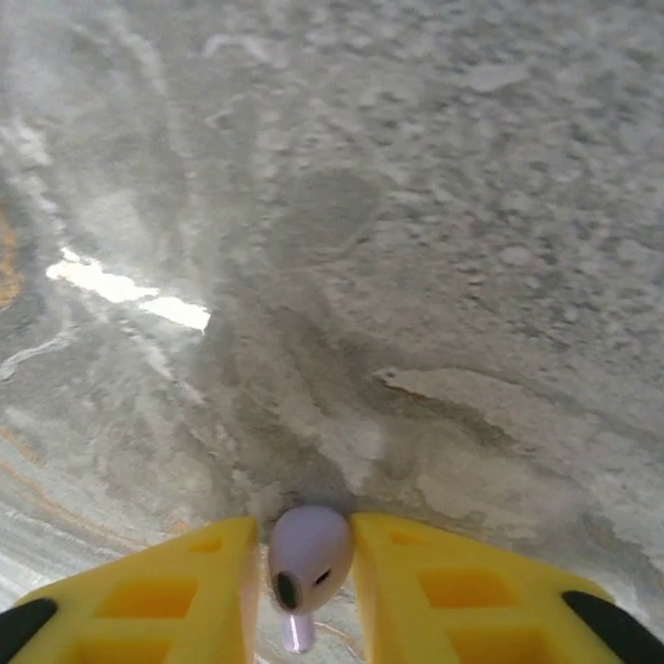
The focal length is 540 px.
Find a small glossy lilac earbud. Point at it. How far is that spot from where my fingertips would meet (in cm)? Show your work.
Where the fingertips would meet: at (308, 536), depth ≈ 9.4 cm
Small glossy lilac earbud: at (310, 551), depth ≈ 8.4 cm
Forward = object depth - fingertip depth = 8.4 - 9.4 = -1.0 cm
Right of the fingertips ≈ 0.0 cm
Down from the fingertips ≈ -0.2 cm
Distance = √(forward² + right² + down²) = √((-1.0)² + 0.0² + (-0.2)²) = 1.0 cm
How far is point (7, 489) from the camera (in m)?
0.10
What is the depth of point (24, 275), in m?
0.08
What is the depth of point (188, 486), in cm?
9.4
